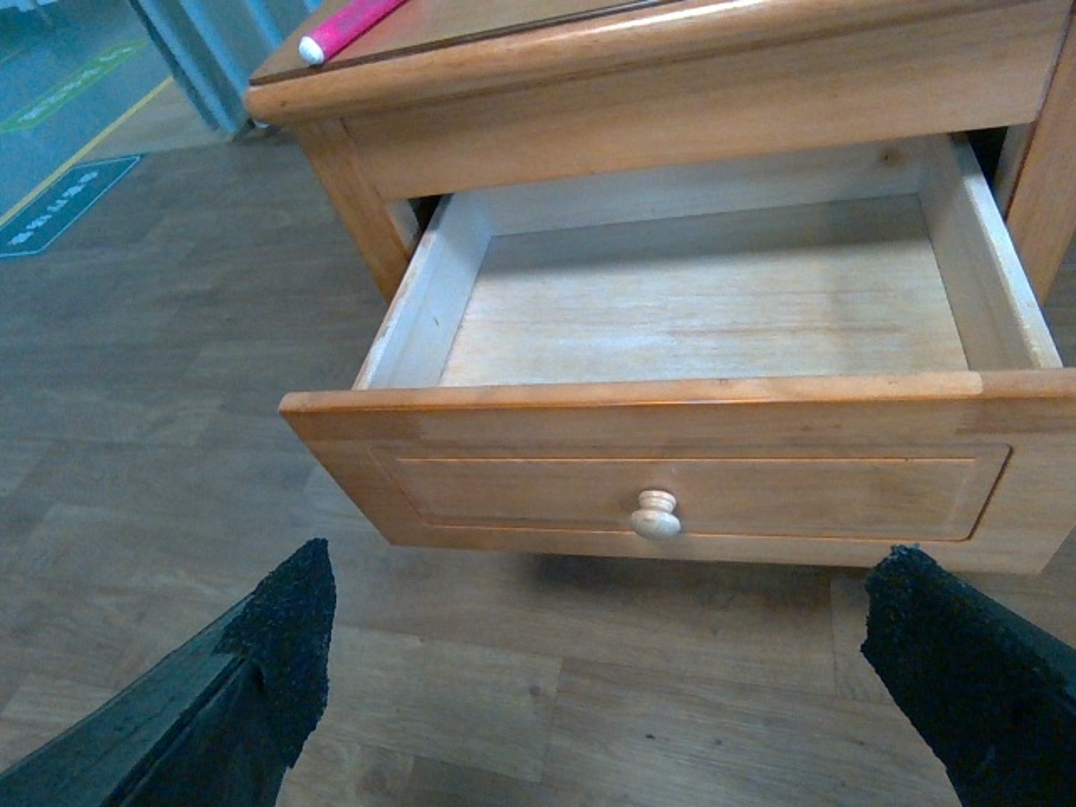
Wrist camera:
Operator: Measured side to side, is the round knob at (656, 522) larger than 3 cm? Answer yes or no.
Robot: No.
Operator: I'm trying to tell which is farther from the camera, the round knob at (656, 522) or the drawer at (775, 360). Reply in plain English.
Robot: Of the round knob at (656, 522) and the drawer at (775, 360), the one with the larger depth is the drawer.
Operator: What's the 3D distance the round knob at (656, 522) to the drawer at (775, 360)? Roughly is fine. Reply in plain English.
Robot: The distance from the round knob at (656, 522) to the drawer at (775, 360) is 15 cm.
